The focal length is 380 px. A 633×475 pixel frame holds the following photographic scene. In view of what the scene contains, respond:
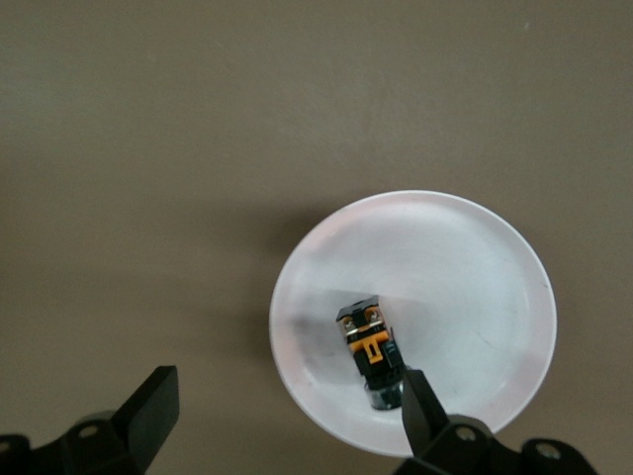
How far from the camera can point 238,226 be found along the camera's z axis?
271 millimetres

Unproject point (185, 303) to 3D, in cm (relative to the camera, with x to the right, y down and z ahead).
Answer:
(-9.9, 4.8, 28.3)

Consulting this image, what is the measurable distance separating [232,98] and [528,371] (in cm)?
26.7

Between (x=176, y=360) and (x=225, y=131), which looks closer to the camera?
(x=225, y=131)

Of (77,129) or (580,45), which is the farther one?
(77,129)

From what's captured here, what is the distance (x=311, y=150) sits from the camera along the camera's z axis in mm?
258

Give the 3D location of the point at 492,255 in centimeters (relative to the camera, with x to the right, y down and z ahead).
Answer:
(11.2, 1.1, 24.7)

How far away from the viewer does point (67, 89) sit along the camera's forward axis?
26.8 cm

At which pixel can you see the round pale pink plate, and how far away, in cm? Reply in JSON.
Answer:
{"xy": [475, 267], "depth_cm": 25.2}

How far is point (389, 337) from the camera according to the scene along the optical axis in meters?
0.235

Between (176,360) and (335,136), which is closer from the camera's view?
(335,136)

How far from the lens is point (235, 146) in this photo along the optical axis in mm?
263

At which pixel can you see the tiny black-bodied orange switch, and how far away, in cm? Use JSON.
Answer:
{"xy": [369, 346], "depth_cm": 23.2}

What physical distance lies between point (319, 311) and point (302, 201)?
7.7cm

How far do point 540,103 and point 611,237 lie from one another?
0.099 meters

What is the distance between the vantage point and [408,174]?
0.832ft

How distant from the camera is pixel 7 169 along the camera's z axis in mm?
282

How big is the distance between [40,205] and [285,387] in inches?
9.00

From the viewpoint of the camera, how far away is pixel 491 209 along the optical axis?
0.826 ft
